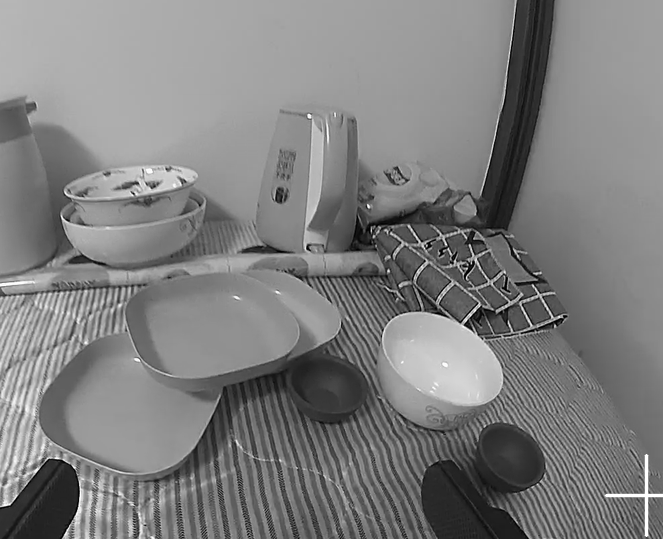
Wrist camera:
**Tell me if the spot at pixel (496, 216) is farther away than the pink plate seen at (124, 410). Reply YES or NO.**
YES

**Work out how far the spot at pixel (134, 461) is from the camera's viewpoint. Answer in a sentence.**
The spot at pixel (134, 461) lies at roughly 25.7 cm from the camera.

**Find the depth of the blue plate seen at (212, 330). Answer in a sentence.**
The camera's distance to the blue plate seen at (212, 330) comes out to 35.7 cm.

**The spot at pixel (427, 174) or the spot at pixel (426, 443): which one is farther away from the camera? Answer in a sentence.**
When the spot at pixel (427, 174) and the spot at pixel (426, 443) are compared by camera distance, the farther is the spot at pixel (427, 174).

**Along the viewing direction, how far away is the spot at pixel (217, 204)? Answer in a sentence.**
Seen from the camera, the spot at pixel (217, 204) lies at a depth of 64.9 cm.

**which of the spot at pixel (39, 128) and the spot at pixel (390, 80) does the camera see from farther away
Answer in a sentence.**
Of the spot at pixel (39, 128) and the spot at pixel (390, 80), the camera is farther from the spot at pixel (390, 80).

